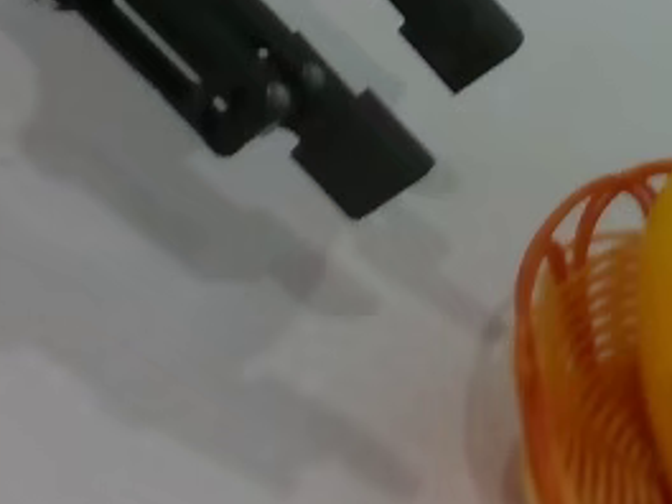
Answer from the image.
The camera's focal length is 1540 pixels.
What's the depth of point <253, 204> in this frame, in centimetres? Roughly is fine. 33 cm.
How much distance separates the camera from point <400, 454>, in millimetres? 298 mm.
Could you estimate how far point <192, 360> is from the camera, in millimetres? 295 mm.
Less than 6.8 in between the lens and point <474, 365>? No.
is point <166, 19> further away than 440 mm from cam No.
